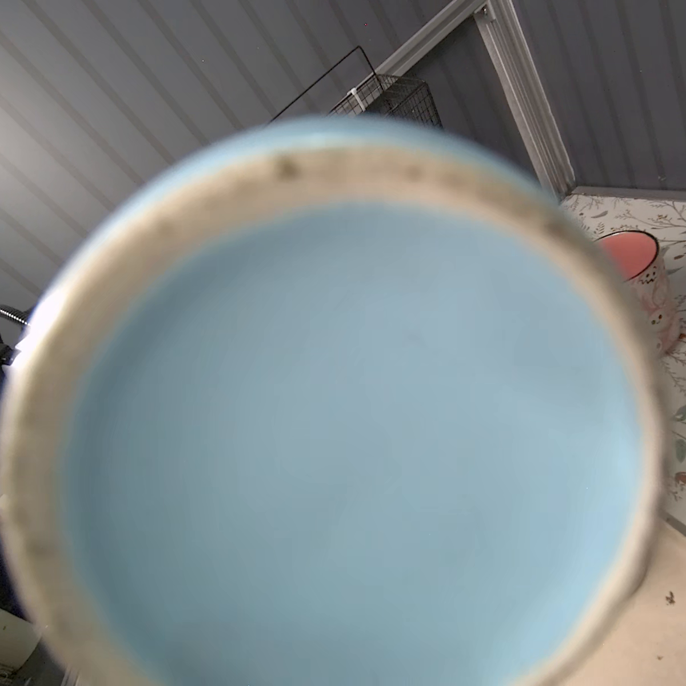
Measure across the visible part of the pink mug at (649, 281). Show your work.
Actual size ≈ 12.3 cm
Edge pixels: (621, 231), (678, 333)
Apparent size = sqrt((678 - 621)^2 + (333 - 231)^2) = 117 px
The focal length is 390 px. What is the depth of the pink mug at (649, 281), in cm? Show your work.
Distance = focal length * actual size / apparent size = 390 * 12.3 / 117 = 41.0 cm
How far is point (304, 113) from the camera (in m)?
0.622
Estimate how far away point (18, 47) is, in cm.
49.9
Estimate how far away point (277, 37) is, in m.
0.580
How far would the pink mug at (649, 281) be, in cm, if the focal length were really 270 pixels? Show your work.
Distance = focal length * actual size / apparent size = 270 * 12.3 / 117 = 28.4 cm
